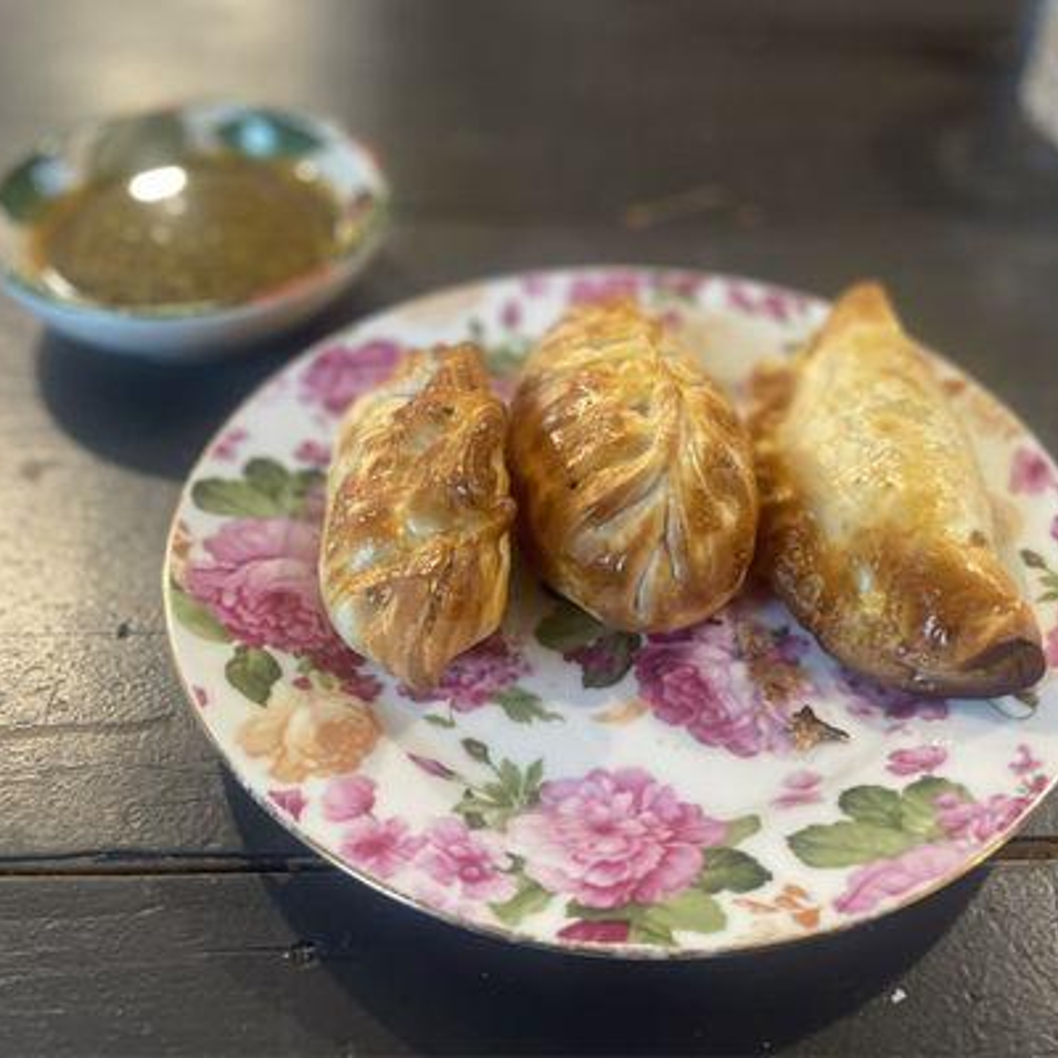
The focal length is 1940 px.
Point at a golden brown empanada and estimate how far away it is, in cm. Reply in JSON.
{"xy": [882, 511], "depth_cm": 40.0}
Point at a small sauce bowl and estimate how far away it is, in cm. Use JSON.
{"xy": [146, 178], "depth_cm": 54.0}
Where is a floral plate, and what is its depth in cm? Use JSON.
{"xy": [601, 712], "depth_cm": 39.6}
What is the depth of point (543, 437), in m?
0.407
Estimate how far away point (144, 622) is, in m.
0.435
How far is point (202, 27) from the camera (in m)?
0.662
